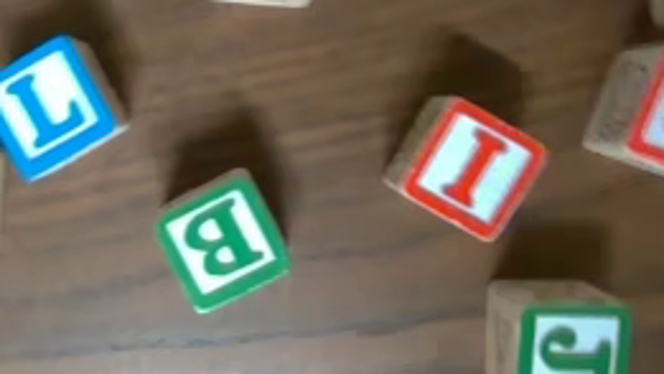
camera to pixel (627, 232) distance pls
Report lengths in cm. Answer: around 27.1 cm
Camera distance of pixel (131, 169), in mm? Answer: around 252 mm
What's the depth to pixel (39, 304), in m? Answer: around 0.253 m
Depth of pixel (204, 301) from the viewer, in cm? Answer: around 22.8 cm
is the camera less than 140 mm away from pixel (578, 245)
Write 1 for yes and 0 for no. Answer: 0
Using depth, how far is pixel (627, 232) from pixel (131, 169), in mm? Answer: around 153 mm
